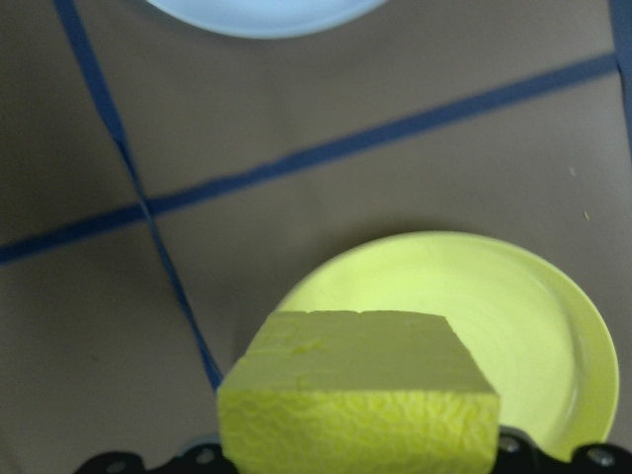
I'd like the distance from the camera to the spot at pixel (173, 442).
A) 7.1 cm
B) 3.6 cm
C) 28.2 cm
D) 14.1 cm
C

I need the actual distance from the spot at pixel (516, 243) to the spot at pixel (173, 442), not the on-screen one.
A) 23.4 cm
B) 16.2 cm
A

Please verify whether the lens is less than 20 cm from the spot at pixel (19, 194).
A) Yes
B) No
B

